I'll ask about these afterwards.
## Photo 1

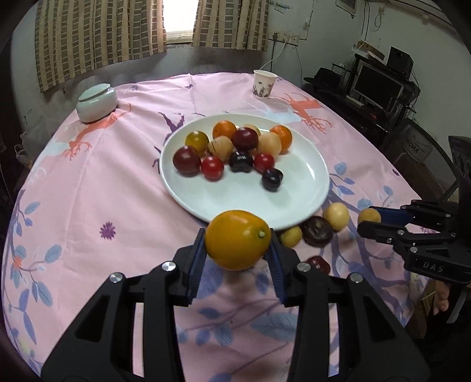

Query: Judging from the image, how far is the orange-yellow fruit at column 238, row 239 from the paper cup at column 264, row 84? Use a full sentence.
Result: As the crow flies, the orange-yellow fruit at column 238, row 239 to the paper cup at column 264, row 84 is 49.4cm.
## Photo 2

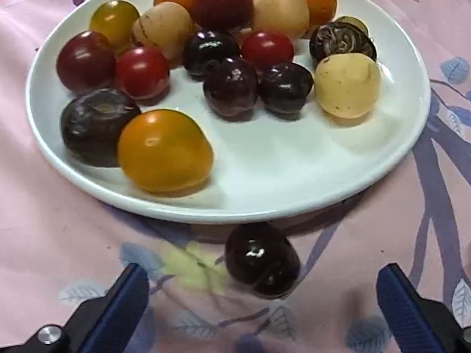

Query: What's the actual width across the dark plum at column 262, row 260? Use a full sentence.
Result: For the dark plum at column 262, row 260, the width is 3.3cm.
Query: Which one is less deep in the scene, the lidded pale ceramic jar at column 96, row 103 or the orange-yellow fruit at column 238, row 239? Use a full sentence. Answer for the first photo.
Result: Looking at the lidded pale ceramic jar at column 96, row 103 and the orange-yellow fruit at column 238, row 239, what sits nearer the lens is the orange-yellow fruit.
